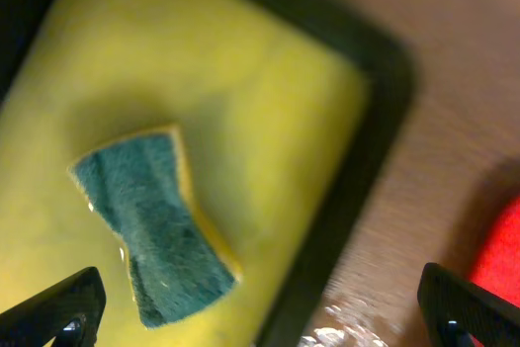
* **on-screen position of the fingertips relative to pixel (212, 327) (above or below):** above
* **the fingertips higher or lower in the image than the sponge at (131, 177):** lower
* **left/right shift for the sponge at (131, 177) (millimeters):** left 60
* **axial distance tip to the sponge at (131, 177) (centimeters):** 6
